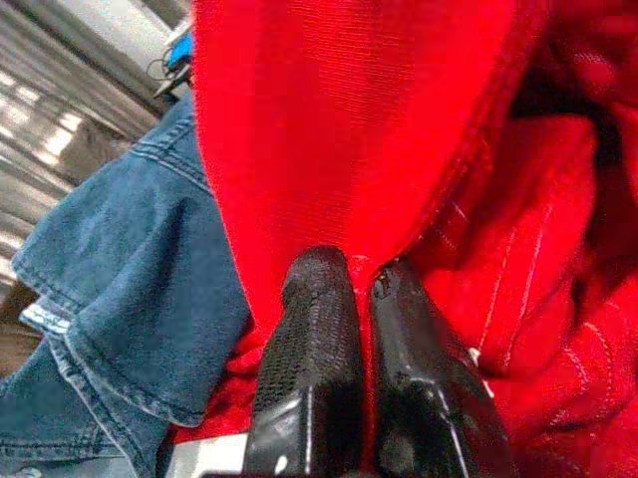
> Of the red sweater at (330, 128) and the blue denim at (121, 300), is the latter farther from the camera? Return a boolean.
True
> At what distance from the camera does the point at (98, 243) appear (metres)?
Roughly 0.266 m
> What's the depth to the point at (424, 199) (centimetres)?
Roughly 8.3 cm
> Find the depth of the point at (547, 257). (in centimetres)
Roughly 9.1 cm
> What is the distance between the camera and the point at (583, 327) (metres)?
Roughly 0.096 m
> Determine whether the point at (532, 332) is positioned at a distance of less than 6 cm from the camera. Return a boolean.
False
